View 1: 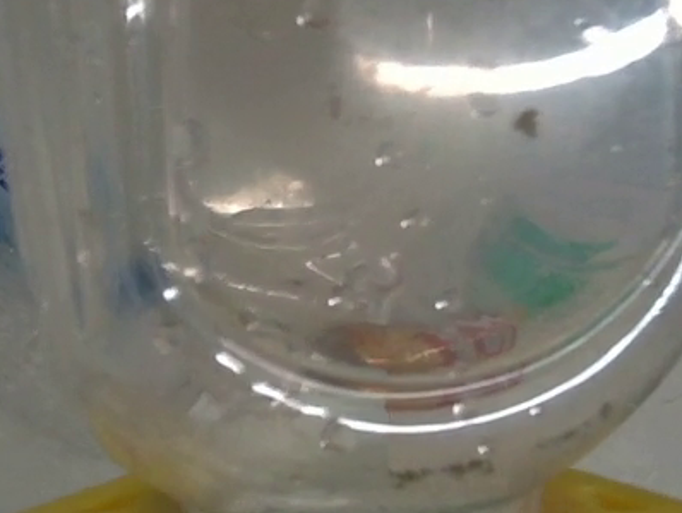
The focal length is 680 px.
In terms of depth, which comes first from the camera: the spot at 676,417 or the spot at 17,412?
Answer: The spot at 17,412, it seems.
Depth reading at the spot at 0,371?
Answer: Estimated at 0.344m.
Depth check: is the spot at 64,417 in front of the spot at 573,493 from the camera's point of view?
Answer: No
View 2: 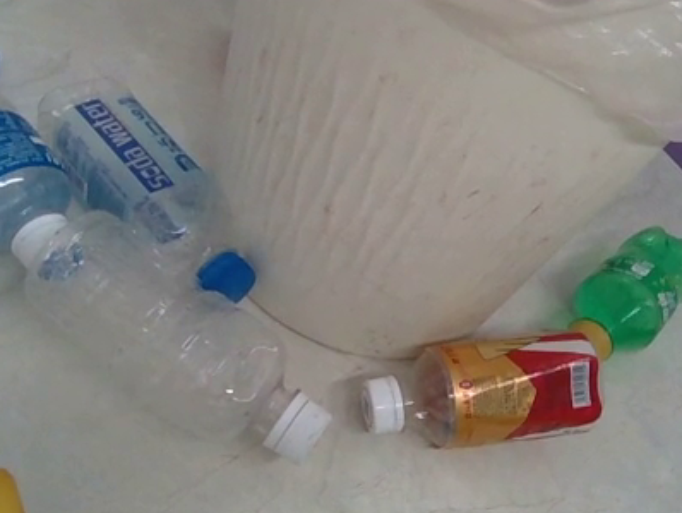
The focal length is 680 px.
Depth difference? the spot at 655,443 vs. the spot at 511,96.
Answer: 0.192m farther.
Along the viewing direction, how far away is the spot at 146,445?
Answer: The camera is 0.336m from the spot at 146,445.
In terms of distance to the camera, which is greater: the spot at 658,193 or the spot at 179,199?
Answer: The spot at 658,193 is further away.
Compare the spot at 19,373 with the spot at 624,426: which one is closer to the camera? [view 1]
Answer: The closer one is the spot at 19,373.
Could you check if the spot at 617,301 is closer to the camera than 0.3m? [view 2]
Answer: No
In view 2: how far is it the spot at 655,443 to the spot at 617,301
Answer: approx 0.099m
